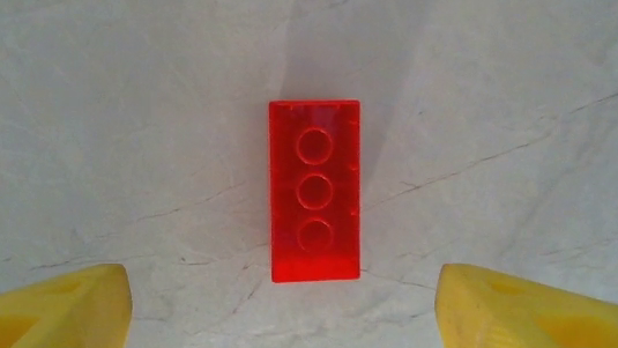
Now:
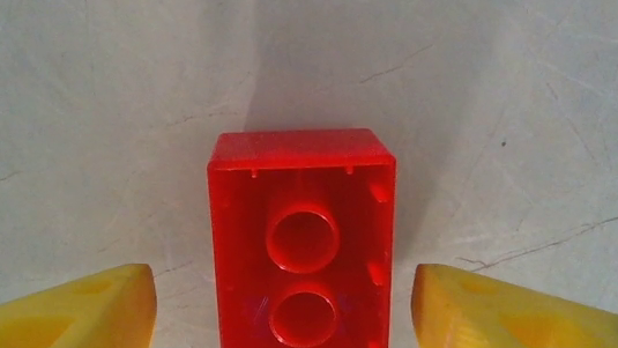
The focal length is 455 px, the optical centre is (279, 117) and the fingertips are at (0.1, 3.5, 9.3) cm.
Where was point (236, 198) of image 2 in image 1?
[282, 120]
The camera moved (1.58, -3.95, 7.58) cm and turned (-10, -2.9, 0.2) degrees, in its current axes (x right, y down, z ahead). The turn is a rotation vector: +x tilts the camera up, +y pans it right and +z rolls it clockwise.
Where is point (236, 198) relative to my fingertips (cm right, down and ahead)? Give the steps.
Same point in image 1: (282, 120)
Lens distortion: small
Without the rotation = (282, 120) rotated by (10, 2.9, -0.2) degrees = (305, 40)
Disparity in y = 40 - 198 = -158 px
Pixels from centre = 40 - 117 = -77 px
Depth = (focal length × move down - pixels from centre × move ahead) / disparity = (455 × (-3.95) - (-77) × 7.58) / (-158) = (-1797.25 - (-583.66)) / (-158) = -1213.59 / (-158) = 7.7 cm
Right of the camera = (x - centre x) × depth / focal length = (236 - 279) × 7.7 / 455 = -0.7 cm
Down from the camera = (y - centre y) × depth / focal length = (198 - 117) × 7.7 / 455 = 1.4 cm
From the fingertips = (right, down, depth) - fingertips = (-0.7, 1.4, 7.7) - (0.1, 3.5, 9.3) = (-0.8, -2.1, -1.6) cm
Would closing now pinch that exact spot? no
